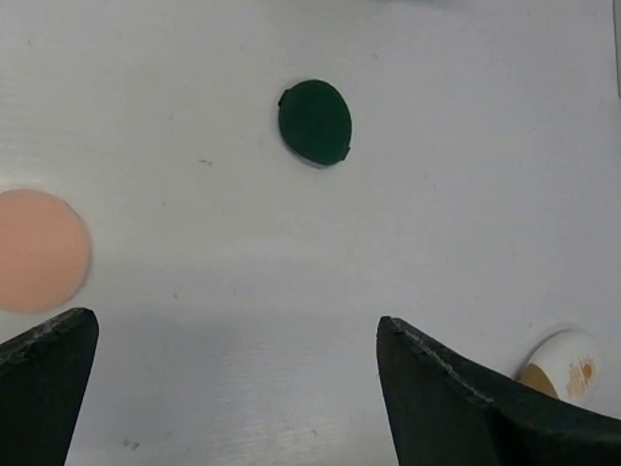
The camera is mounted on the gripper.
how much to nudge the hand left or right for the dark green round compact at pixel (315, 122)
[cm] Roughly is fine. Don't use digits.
right: four centimetres
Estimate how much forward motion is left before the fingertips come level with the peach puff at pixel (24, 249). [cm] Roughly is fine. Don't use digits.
nine centimetres
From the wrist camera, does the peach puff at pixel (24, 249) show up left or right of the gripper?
left
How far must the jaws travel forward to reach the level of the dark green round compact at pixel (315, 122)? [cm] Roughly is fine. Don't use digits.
nineteen centimetres
